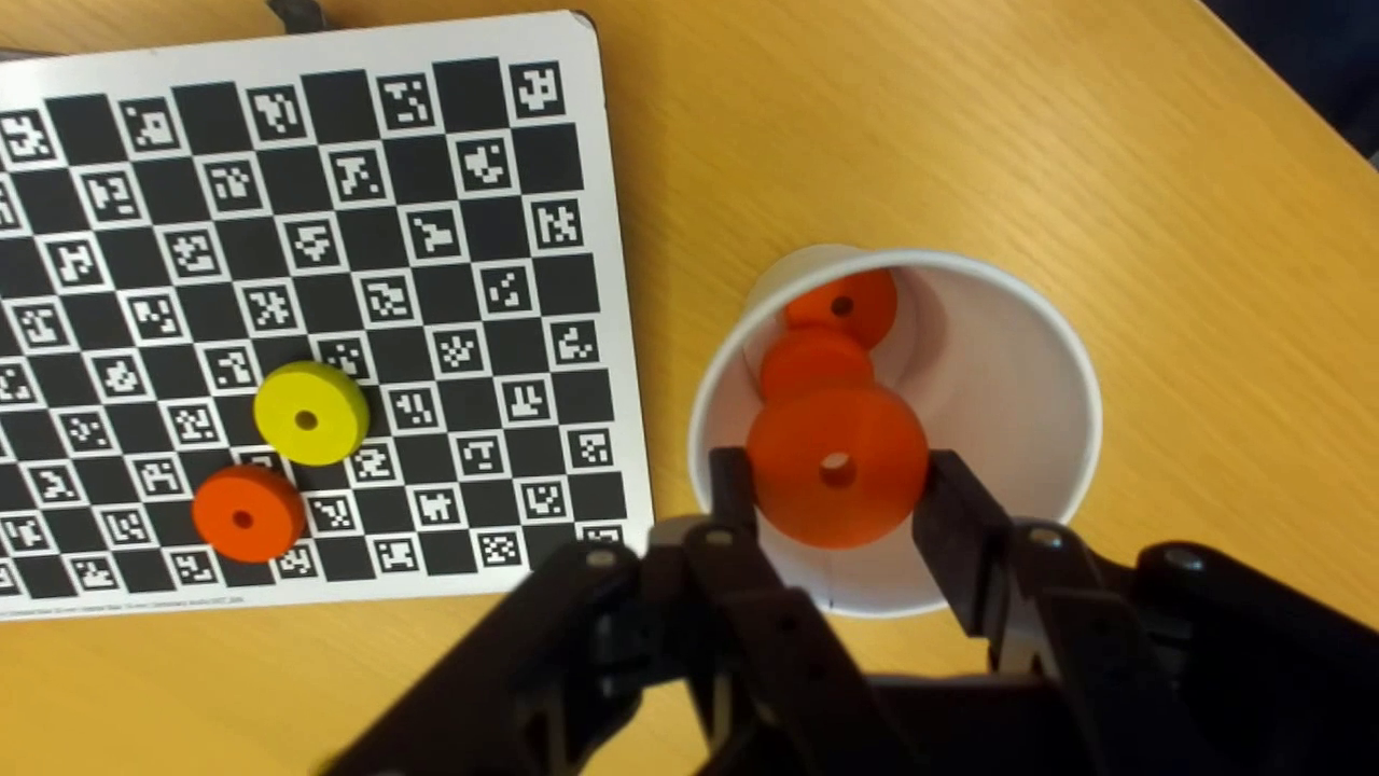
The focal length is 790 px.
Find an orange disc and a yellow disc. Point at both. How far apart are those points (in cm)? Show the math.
Orange disc: pixel (249, 497), depth ≈ 28.1 cm
Yellow disc: pixel (314, 392), depth ≈ 26.4 cm
Gap across the image ≈ 4.8 cm
Depth gap = 28.1 − 26.4 = 1.7 cm
Straight-line distance = √(gap across the image² + depth gap²) = √(4.8² + 1.7²) = 5.1 cm
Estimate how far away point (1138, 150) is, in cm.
25.4
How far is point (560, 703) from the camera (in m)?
0.100
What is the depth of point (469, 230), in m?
0.252
